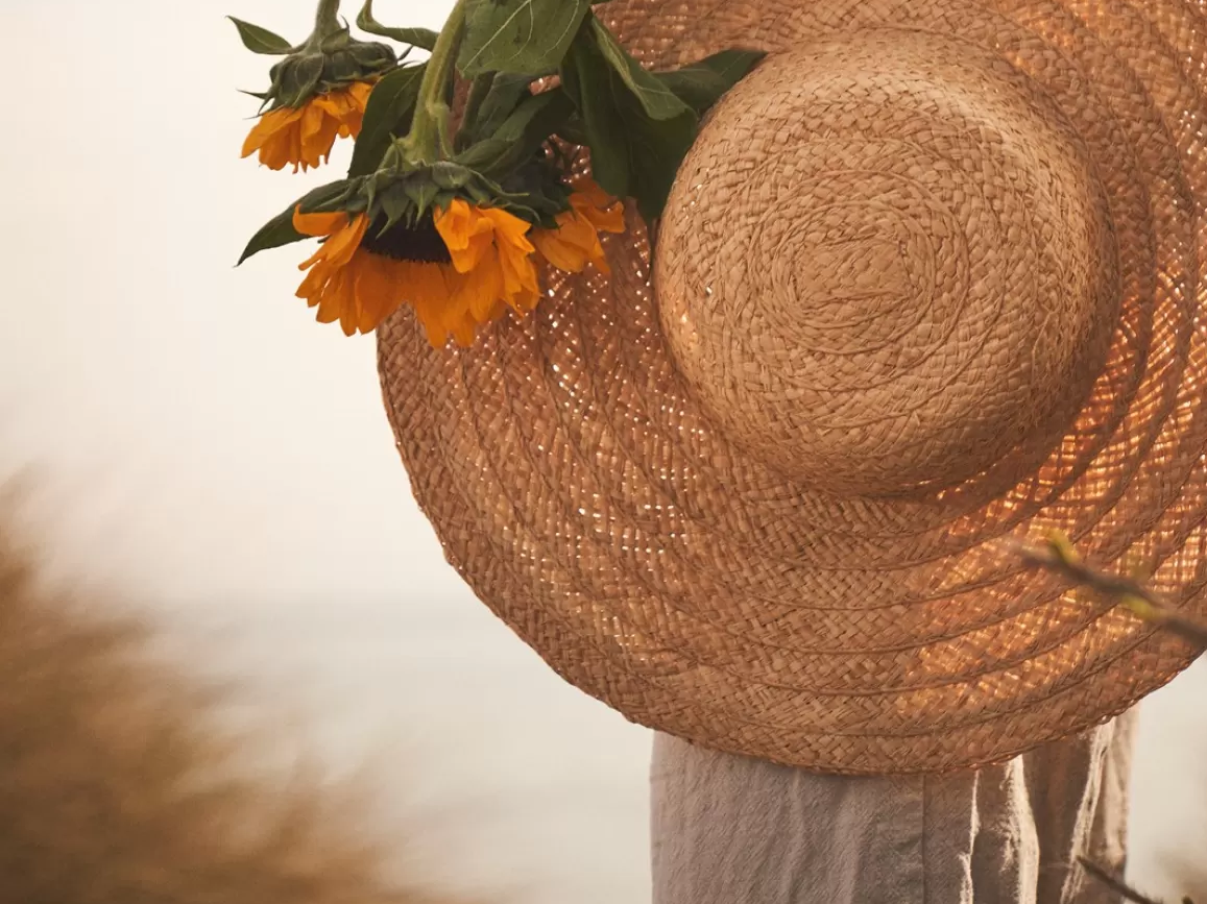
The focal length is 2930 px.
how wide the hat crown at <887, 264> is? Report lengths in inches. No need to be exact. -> Approximately 8 in
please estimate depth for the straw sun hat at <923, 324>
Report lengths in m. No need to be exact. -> Approximately 1.27 m
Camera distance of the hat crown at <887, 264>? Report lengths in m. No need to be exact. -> Approximately 1.28 m
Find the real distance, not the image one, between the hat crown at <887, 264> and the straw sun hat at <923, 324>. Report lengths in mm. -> Approximately 31 mm
